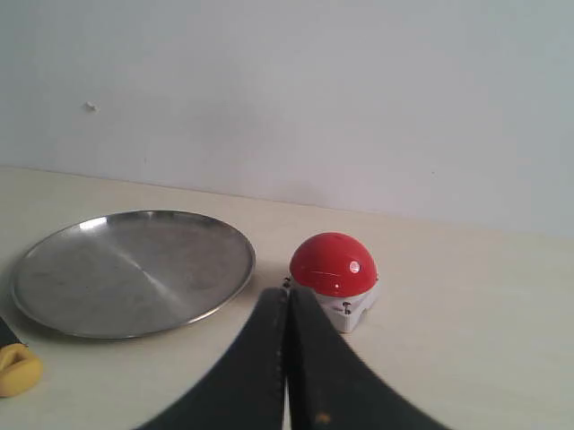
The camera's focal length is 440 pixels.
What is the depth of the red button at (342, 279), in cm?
46.8
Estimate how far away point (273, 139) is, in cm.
68.5
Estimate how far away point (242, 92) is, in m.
0.66
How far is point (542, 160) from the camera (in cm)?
63.1
